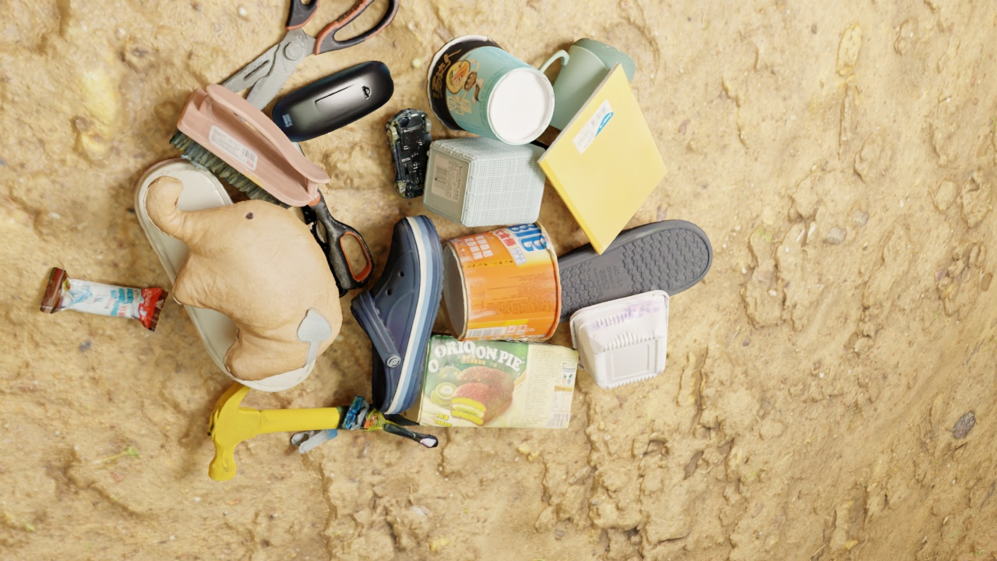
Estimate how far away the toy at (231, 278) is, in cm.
68.1
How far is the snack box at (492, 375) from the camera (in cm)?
94.4
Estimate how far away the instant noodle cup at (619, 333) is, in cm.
99.7
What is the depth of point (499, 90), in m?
0.71
